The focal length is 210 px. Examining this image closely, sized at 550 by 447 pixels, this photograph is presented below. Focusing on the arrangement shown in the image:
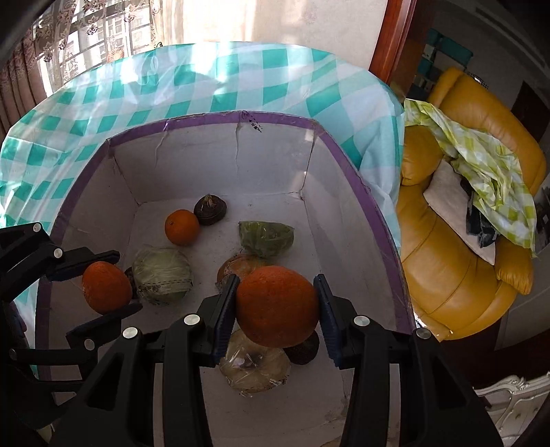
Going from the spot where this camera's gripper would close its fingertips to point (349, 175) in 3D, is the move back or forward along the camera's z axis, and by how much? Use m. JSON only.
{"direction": "forward", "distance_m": 0.038}

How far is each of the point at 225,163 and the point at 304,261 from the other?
14.8 centimetres

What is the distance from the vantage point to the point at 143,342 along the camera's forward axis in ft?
0.203

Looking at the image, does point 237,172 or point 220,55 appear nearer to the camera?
point 237,172

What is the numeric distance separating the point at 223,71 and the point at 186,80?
0.312ft

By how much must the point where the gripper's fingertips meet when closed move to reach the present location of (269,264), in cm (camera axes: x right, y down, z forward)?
(-0.8, 0.0, 8.4)

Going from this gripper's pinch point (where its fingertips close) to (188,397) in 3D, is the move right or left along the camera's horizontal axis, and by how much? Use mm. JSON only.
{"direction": "left", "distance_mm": 26}

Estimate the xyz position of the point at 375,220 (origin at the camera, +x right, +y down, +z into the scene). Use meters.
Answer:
(0.071, -0.005, 0.140)

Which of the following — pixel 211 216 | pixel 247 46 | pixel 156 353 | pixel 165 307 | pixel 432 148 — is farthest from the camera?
pixel 432 148

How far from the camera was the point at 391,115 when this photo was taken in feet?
0.579

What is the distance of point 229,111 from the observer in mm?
195

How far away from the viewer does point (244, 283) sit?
0.333ft

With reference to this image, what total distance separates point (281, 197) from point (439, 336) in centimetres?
85.0

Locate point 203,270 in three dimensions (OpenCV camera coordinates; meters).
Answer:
(-0.080, 0.046, 0.220)

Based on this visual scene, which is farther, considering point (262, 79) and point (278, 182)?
point (262, 79)

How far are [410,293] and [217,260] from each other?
69.9 cm

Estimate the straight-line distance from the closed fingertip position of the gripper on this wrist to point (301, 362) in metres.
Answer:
0.094

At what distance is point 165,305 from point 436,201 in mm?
829

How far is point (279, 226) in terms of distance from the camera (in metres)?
0.195

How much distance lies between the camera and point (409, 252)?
598mm

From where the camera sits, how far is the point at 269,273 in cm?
9.9

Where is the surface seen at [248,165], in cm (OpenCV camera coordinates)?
(-3.4, -7.6, 25.0)

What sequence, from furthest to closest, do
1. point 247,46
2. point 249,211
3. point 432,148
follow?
point 432,148, point 247,46, point 249,211

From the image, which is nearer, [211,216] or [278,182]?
[211,216]

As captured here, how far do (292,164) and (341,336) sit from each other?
0.216 meters

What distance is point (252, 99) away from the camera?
14.93 inches

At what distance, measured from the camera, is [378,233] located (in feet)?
0.447
